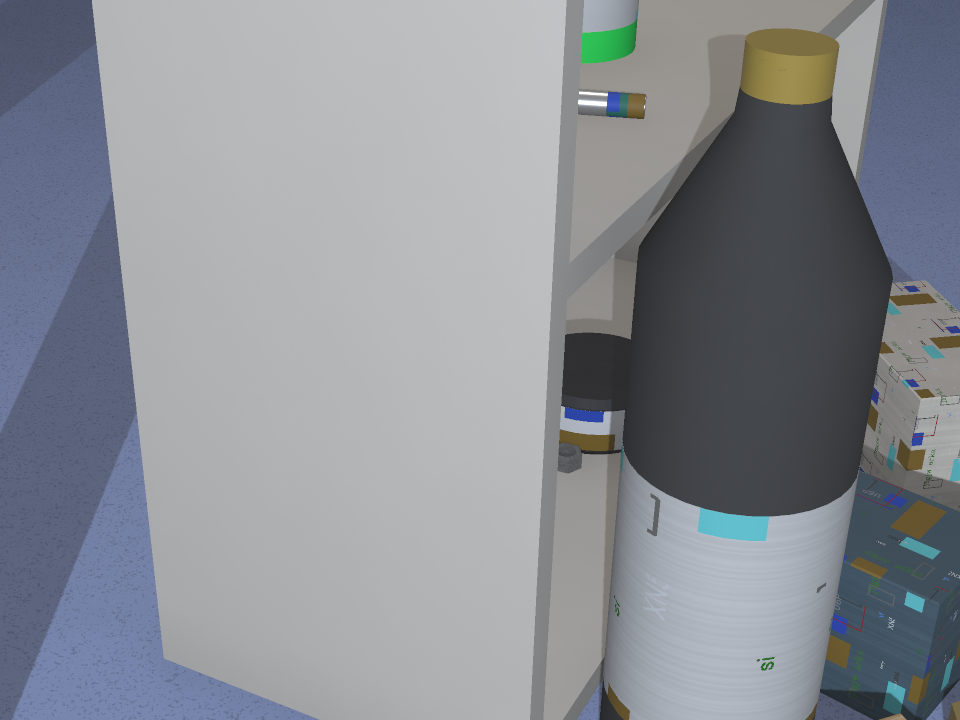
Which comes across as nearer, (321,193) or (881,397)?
(321,193)

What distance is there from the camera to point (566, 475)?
0.783 m

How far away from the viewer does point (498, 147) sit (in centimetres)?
46.9

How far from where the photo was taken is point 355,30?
475 mm

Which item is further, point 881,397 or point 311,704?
point 881,397

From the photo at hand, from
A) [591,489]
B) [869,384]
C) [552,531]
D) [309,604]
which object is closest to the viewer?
[869,384]

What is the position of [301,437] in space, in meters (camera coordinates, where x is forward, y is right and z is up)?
(0.566, -0.069, -0.030)

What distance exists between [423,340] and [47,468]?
0.365 meters

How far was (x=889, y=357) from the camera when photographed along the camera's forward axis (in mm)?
772

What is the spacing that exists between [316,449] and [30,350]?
0.417 metres

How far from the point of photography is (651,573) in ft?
1.771

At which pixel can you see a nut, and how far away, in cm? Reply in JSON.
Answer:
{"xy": [569, 458], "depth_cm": 78.2}

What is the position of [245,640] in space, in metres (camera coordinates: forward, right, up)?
(0.636, -0.102, -0.122)

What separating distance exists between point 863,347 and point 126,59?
0.279 meters

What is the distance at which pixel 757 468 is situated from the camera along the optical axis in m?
0.499

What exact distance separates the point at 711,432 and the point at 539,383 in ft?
0.200

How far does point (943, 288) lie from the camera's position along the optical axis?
102.4 cm

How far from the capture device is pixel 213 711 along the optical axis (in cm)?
63.9
